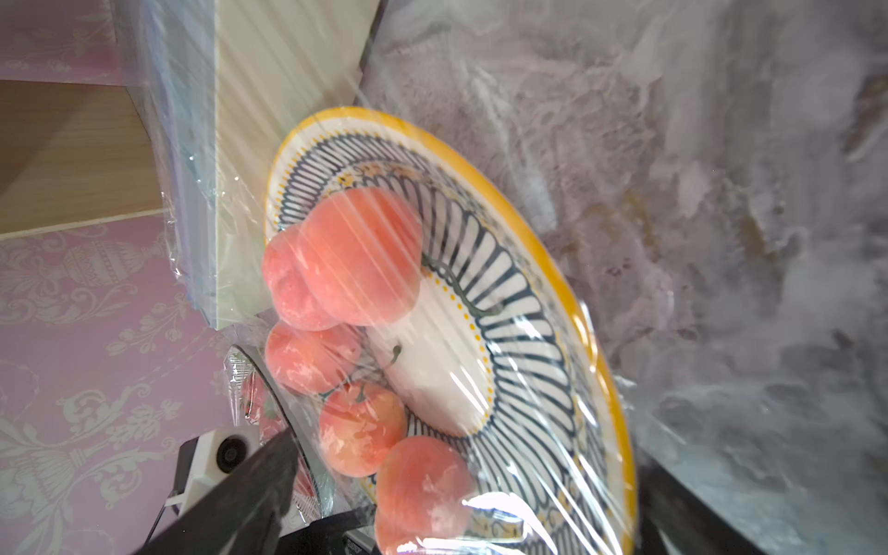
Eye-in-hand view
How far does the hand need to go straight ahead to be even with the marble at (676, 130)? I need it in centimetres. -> Approx. 1.9 centimetres
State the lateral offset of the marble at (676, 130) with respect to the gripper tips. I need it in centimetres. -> Right 5.5 centimetres
